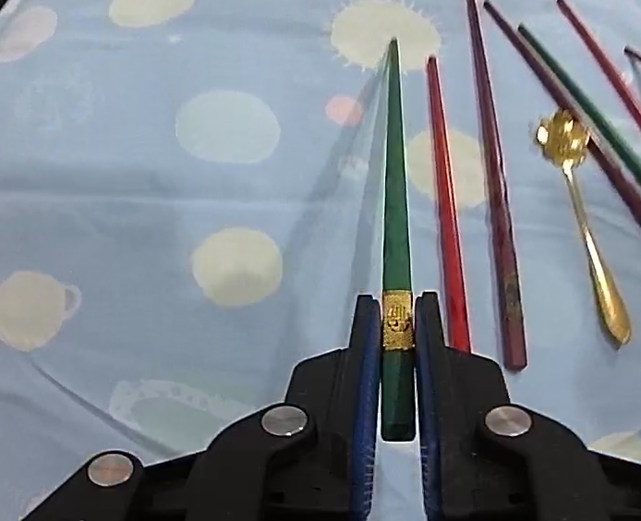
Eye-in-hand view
Prompt: Camera distance of the gold spoon seen at (x=586, y=229)?
Response: 237 millimeters

Prompt: What distance is pixel (x=550, y=282) from the camera at?
Response: 223 millimeters

Prompt: Let me know the depth of the desk seen at (x=119, y=211).
Response: 230 millimeters

Prompt: Find the distance between the purple chopstick seen at (x=493, y=174) and the camera.
Response: 246 millimeters

